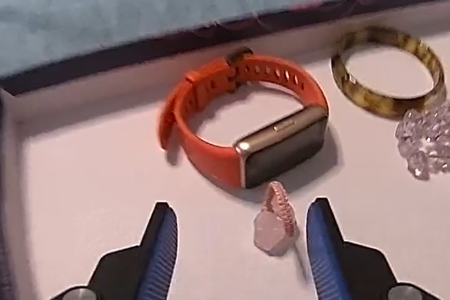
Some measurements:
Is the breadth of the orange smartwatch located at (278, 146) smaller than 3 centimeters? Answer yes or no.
No
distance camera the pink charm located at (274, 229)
15.7 centimeters
